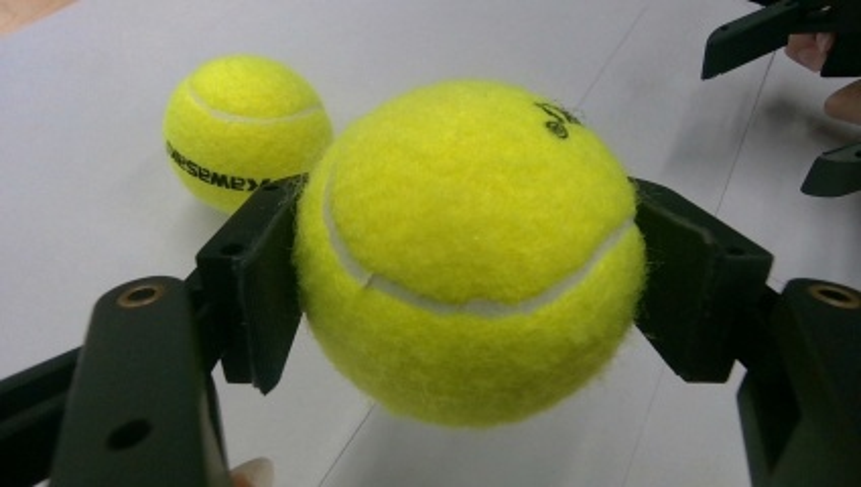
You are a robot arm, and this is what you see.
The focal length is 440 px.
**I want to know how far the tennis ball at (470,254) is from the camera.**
Approximately 0.074 meters.

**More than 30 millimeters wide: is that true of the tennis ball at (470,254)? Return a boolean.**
true

